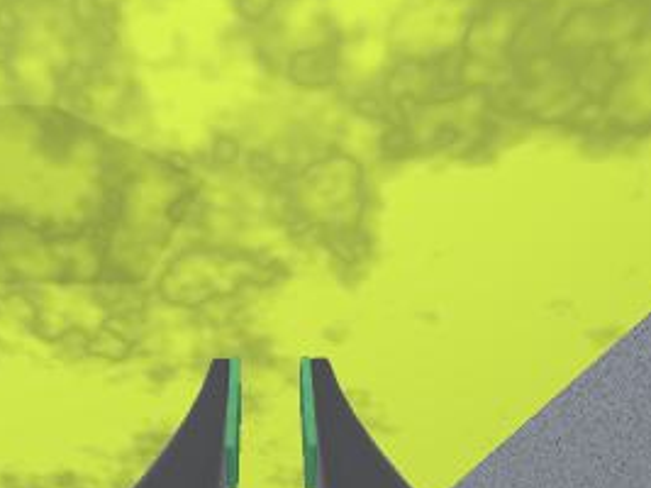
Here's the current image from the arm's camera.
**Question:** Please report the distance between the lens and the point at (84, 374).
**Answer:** 203 mm

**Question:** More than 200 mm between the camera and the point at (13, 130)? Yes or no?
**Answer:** no

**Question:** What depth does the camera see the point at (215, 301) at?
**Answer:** 188 mm

